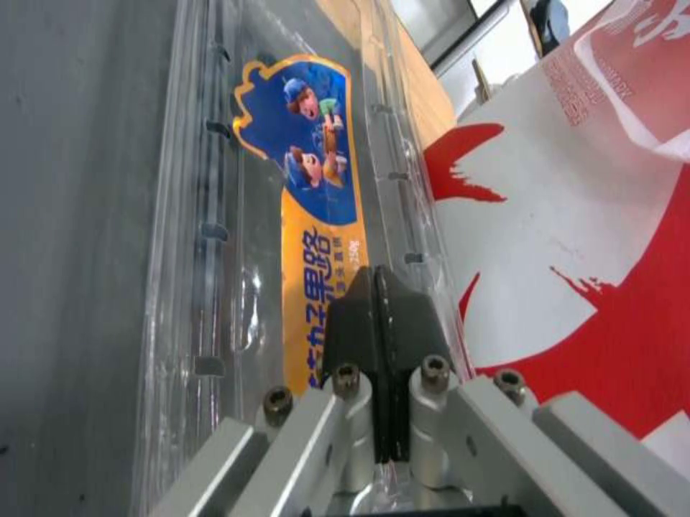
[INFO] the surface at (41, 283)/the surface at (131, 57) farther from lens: the surface at (131, 57)
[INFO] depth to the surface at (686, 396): 6 inches
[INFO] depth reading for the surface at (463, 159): 12 inches
